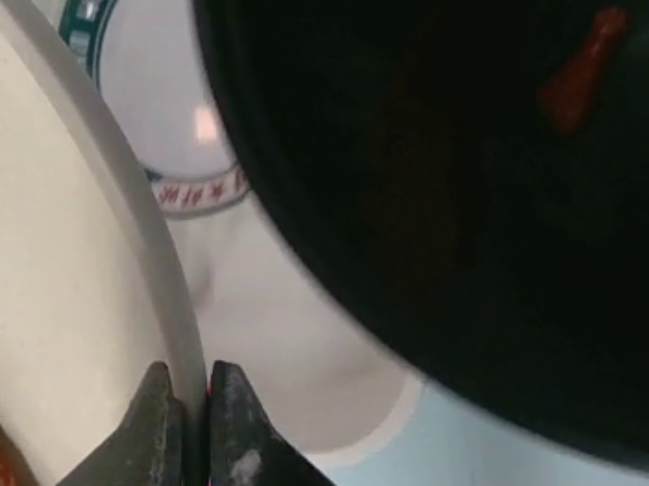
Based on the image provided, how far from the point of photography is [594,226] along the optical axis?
15.45 inches

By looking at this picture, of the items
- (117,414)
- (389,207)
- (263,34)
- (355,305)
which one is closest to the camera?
(117,414)

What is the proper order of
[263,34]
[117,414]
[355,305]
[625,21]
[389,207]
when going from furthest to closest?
[625,21] → [389,207] → [263,34] → [355,305] → [117,414]

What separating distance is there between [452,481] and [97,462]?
38.1 cm

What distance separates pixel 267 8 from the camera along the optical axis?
0.208m

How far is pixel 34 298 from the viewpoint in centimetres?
15.3

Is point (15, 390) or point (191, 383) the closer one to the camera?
point (191, 383)

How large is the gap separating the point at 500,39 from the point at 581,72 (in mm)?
43

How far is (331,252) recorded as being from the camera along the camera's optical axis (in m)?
0.181

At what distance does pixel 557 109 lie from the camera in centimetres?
39.9

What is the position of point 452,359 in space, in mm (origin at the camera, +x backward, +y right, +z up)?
(-171, 26, -24)

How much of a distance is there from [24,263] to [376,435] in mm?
255

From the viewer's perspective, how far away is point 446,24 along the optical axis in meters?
0.340

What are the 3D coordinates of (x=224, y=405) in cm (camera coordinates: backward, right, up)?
(-11.2, -1.4, -2.3)

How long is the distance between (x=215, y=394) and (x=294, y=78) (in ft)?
0.382

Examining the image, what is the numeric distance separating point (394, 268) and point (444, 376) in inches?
1.74

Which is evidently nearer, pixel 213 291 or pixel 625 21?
pixel 625 21

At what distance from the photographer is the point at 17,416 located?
6.60 inches

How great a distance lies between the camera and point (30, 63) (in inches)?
4.49

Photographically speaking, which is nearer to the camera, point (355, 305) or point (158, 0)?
point (355, 305)

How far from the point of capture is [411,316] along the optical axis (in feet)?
0.583

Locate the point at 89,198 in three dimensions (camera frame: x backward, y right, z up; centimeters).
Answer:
(-13.8, -4.2, 0.8)
